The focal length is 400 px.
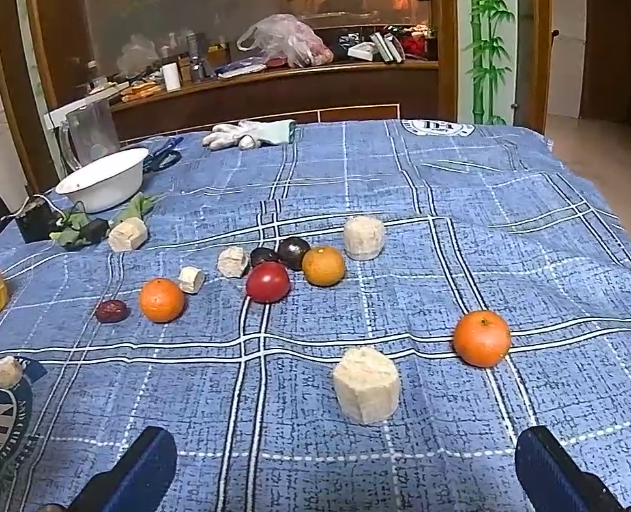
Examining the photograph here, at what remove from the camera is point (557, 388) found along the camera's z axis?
0.624ft

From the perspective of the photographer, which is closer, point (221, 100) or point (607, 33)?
point (221, 100)

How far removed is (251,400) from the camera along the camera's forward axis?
0.220m

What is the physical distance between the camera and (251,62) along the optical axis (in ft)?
3.408

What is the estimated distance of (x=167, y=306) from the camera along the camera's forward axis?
285 millimetres

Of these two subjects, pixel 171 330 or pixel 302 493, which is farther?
pixel 171 330

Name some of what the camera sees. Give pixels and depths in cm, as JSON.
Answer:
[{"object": "table", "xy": [480, 226], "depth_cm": 34.8}]

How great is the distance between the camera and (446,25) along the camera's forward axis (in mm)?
828

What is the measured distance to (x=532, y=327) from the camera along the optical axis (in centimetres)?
23.8

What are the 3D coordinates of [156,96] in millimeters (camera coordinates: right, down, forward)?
(-436, -449, 983)

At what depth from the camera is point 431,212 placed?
38.4cm

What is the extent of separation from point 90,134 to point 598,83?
4695mm

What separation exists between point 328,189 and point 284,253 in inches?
6.34

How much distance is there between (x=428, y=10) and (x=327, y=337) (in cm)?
103.7

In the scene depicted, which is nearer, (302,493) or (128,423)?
(302,493)

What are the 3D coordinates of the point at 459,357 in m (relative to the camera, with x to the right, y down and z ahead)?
(0.088, 0.061, 0.229)

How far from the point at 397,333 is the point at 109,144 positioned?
23.17 inches

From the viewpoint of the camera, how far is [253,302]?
296 millimetres
